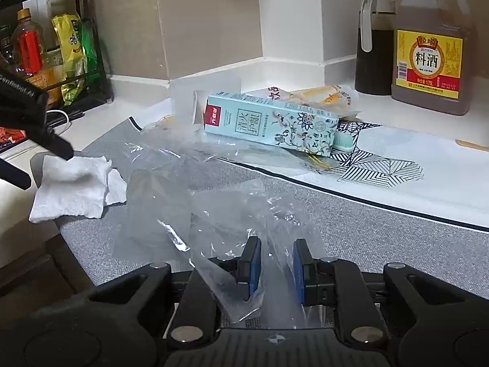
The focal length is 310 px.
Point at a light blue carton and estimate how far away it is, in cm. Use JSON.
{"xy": [272, 125], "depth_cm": 30.0}
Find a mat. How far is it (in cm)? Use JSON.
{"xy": [402, 231], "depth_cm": 19.7}
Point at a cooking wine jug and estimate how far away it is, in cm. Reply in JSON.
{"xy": [429, 43], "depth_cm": 40.7}
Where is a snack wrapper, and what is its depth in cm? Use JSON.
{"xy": [321, 94], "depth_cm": 38.4}
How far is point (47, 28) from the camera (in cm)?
60.0
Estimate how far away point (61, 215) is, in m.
0.215
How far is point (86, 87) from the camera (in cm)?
60.8
